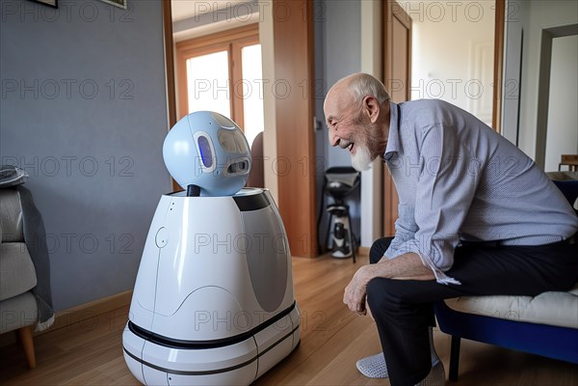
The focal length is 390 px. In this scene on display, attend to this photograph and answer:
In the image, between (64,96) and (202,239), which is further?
(64,96)

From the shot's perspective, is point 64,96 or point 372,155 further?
point 64,96

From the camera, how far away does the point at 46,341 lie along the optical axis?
5.61 ft

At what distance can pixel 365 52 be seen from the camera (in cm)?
288

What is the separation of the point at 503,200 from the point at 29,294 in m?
1.62

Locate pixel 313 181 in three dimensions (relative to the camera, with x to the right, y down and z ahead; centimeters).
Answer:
(19, -9, 304)

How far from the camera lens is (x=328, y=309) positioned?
79.5 inches

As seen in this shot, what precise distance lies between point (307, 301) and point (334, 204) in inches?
42.3

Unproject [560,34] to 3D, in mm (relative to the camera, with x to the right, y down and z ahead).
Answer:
(2565, -1499, 3686)

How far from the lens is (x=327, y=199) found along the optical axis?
3.23 metres

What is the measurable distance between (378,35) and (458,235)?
231cm

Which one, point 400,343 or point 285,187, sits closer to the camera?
point 400,343

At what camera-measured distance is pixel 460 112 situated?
1.14 metres

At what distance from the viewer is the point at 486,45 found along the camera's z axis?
4.59m

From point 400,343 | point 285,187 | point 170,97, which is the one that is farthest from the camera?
point 285,187

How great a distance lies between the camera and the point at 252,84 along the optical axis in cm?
480

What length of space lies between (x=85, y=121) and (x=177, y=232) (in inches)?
38.5

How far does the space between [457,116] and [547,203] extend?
0.37m

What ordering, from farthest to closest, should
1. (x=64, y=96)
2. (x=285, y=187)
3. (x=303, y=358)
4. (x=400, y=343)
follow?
(x=285, y=187), (x=64, y=96), (x=303, y=358), (x=400, y=343)

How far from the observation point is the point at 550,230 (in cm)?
113

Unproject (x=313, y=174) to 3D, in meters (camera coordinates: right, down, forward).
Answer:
(0.19, -0.15, 3.03)

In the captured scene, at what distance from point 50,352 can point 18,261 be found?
500 millimetres

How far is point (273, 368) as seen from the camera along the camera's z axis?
1.46 metres
